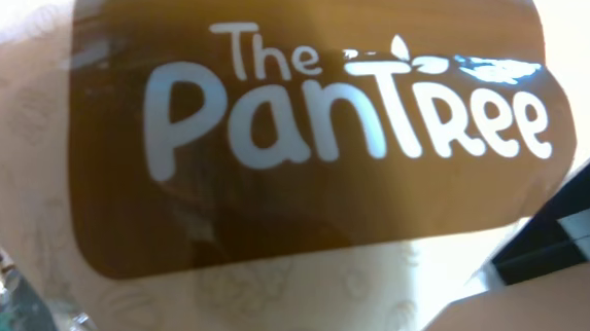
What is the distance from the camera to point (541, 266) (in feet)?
2.291

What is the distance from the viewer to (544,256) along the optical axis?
2.308 ft

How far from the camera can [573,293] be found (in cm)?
65.3

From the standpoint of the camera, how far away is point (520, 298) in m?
0.685

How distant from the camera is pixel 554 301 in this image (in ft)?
2.158

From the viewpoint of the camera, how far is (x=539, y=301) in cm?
66.9

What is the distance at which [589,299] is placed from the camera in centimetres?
63.5

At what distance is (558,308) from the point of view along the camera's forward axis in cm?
64.8
